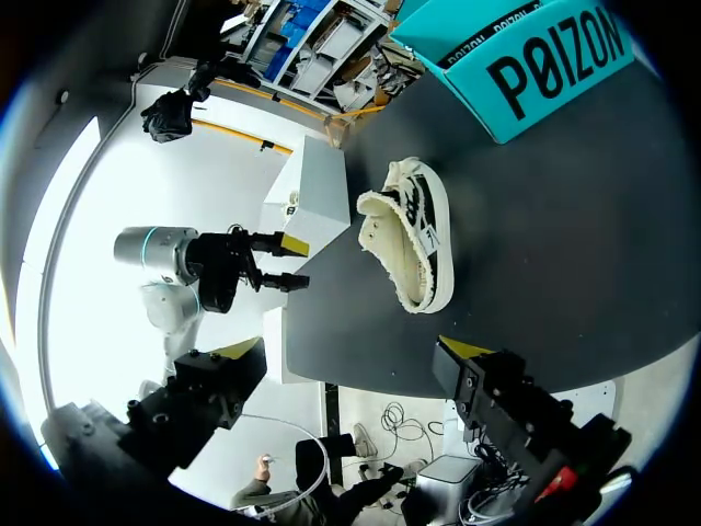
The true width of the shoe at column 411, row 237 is 137 mm.
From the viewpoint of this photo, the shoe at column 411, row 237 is 283 mm away.
